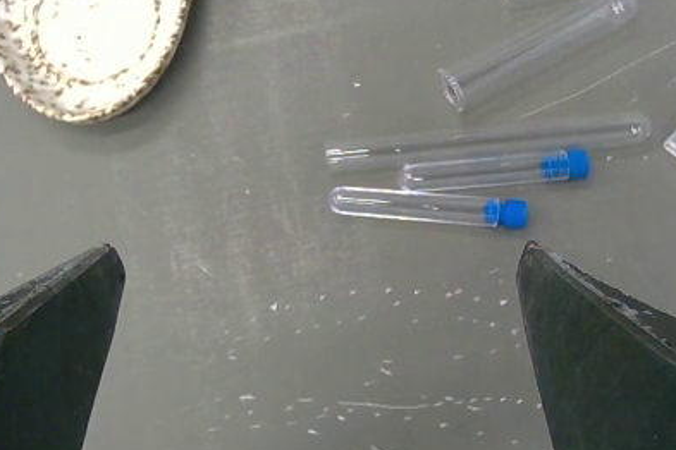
Query: With the origin at the test tube at [497, 67] and x increasing to the left in the image, is the long thin tube at [604, 131]'s x coordinate negative or positive?
Options: negative | positive
Result: negative
Query: Which direction, left or right as seen by the camera, moves the long thin tube at [604, 131] horizontally farther from the test tube at [497, 67]?
Options: left | right
Result: right
